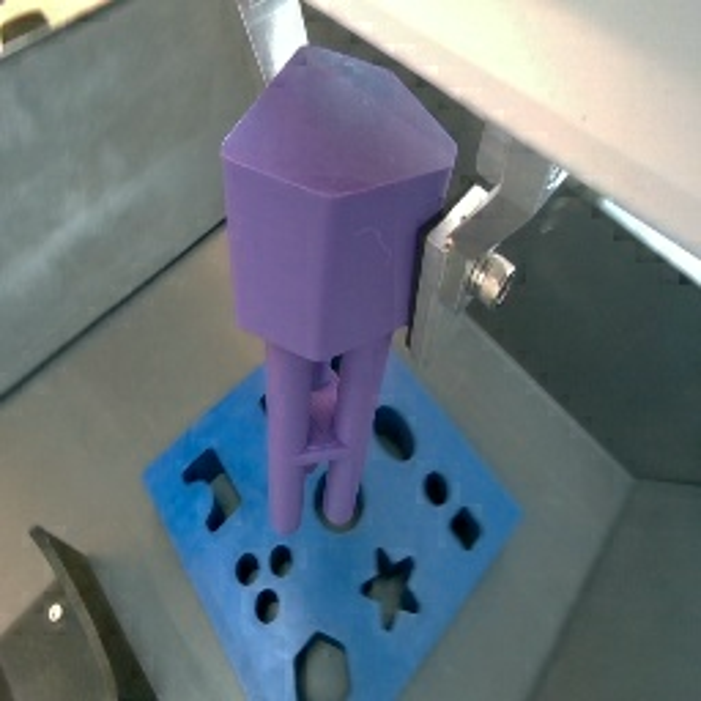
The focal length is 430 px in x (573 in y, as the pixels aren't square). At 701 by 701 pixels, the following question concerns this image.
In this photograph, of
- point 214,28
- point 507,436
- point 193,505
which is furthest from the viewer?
point 214,28

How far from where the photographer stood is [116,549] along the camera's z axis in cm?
38.4

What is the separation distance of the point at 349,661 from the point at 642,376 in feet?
1.03

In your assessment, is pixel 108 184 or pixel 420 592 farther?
pixel 108 184

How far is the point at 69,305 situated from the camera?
460 mm

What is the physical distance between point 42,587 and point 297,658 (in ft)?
0.77

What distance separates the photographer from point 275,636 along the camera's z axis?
0.31m

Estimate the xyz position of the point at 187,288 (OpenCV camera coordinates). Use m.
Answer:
(-0.182, -0.054, 0.500)

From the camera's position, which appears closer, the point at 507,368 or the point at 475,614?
the point at 475,614

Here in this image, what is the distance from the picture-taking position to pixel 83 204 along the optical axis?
462 mm

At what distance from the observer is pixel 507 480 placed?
41.7 centimetres

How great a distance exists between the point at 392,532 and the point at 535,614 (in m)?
0.14

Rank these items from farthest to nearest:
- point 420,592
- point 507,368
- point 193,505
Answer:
point 507,368 → point 193,505 → point 420,592

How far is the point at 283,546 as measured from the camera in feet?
1.12

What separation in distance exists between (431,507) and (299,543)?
110 mm

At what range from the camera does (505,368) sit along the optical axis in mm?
467

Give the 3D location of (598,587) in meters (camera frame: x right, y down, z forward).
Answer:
(0.224, 0.156, 0.371)

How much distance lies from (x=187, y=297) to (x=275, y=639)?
305 mm

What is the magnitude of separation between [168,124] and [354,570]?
42.9 centimetres

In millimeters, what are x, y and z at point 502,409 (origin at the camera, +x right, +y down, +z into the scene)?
(168, 47, 447)

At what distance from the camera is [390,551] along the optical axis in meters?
0.34

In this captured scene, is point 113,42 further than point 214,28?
No

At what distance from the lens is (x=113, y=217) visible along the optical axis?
0.48 meters
